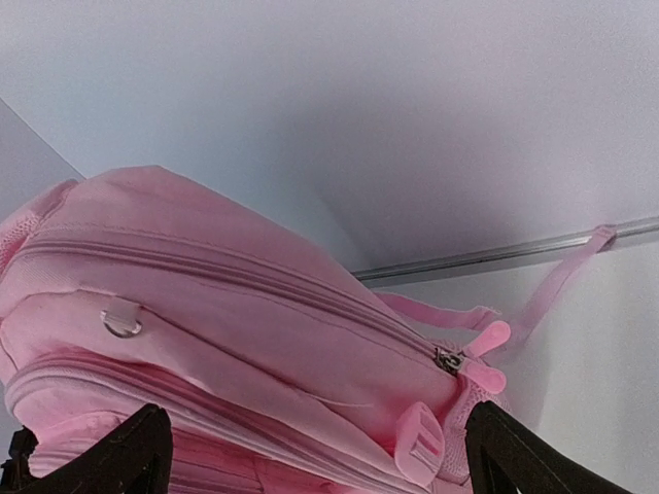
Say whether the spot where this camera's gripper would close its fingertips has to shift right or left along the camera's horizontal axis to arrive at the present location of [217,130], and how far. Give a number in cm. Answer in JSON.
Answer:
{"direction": "left", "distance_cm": 15.0}

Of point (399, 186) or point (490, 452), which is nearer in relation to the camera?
point (490, 452)

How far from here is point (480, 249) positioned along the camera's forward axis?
1.552 feet

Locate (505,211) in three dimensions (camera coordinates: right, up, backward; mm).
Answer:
(229, 46, -403)

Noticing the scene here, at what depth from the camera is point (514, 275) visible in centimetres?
40.2

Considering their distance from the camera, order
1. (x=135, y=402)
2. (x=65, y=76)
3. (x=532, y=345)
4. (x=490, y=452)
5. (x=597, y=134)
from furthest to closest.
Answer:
(x=65, y=76)
(x=532, y=345)
(x=597, y=134)
(x=135, y=402)
(x=490, y=452)

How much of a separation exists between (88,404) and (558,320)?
42.0cm

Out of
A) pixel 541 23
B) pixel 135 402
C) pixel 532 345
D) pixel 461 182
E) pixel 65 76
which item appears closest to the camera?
pixel 135 402

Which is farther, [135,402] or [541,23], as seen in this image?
[541,23]

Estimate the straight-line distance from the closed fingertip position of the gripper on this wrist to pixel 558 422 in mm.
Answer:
302

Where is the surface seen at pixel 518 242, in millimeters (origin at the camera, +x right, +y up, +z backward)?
(266, 8, -432)

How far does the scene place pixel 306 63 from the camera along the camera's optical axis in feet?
1.13

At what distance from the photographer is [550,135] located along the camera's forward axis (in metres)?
0.30

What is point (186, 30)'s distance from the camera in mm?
348

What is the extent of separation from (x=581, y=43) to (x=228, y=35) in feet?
1.18

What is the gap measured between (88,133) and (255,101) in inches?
17.05

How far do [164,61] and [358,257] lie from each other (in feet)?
1.42

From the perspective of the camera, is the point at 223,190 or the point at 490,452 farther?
the point at 223,190

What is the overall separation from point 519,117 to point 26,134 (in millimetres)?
999

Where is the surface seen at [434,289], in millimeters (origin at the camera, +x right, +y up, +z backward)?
(158, -59, -483)

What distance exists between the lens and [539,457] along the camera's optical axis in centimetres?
6.0

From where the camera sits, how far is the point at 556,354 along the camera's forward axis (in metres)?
0.30

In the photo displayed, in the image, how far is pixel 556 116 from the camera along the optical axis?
280 mm

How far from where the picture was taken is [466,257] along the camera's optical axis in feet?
1.60

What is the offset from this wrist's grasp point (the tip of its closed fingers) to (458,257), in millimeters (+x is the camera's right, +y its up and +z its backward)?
(199, 37, -403)

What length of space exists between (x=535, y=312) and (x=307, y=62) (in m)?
0.38

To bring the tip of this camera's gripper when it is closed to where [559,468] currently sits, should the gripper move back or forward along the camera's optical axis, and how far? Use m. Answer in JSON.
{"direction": "back", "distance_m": 0.039}
